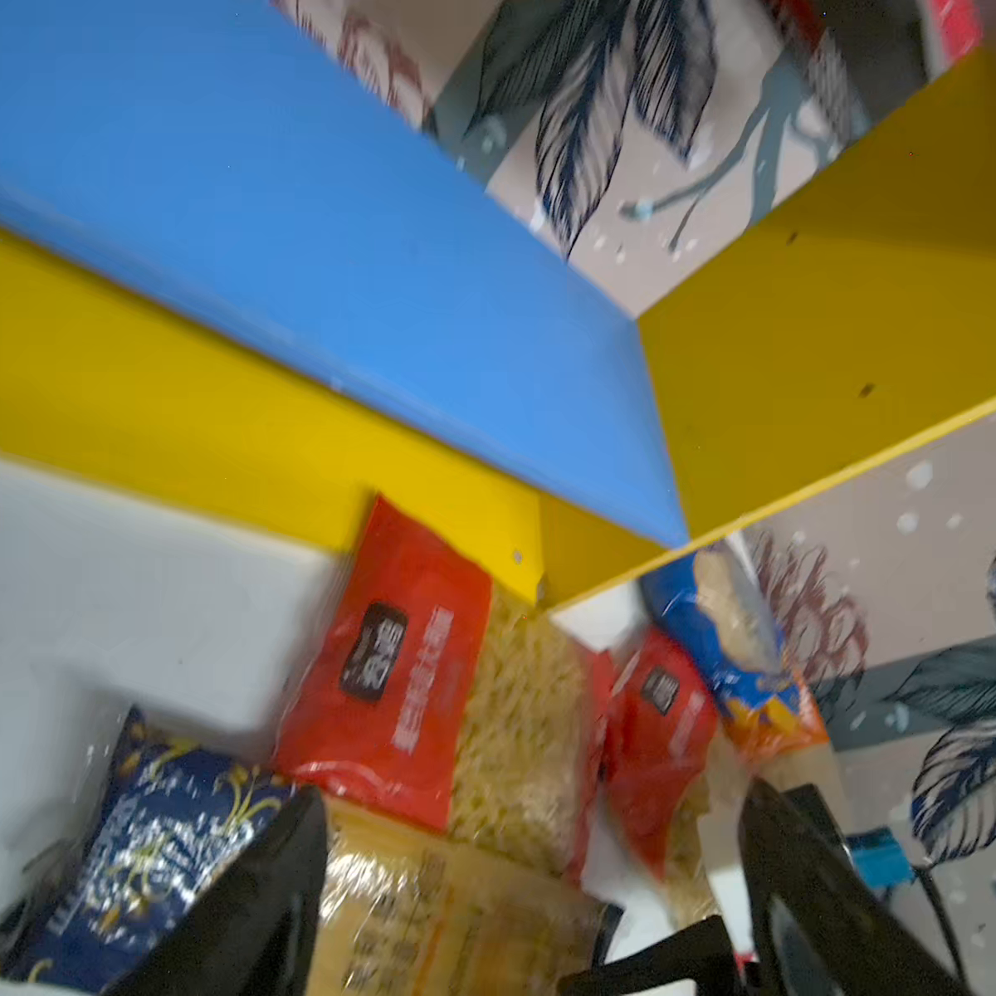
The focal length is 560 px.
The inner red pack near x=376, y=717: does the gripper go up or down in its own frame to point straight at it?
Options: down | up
down
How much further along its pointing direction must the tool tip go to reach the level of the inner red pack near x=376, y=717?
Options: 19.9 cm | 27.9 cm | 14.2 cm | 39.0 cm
14.2 cm
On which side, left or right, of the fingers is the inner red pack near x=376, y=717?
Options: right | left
left
